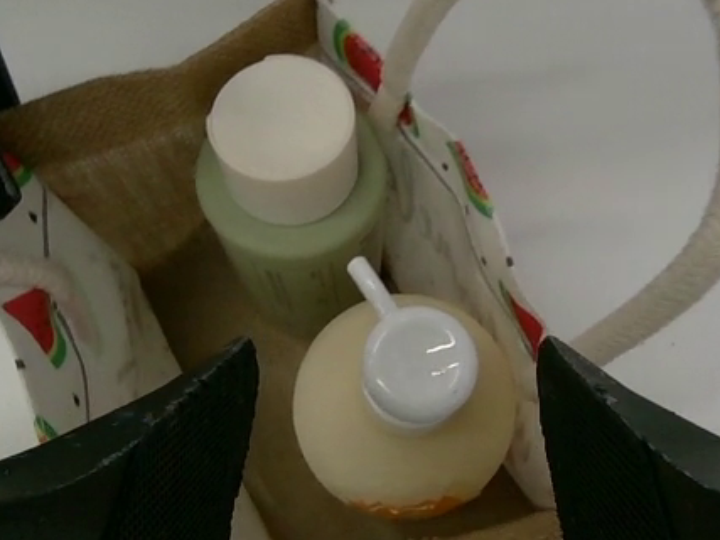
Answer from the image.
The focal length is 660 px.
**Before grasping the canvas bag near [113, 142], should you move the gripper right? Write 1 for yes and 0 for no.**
0

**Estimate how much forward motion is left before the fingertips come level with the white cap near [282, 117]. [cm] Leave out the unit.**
8.9

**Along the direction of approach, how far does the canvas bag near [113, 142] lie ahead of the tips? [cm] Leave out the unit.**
9.9

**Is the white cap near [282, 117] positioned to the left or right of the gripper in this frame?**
left

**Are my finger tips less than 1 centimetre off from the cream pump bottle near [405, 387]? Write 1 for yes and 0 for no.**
0

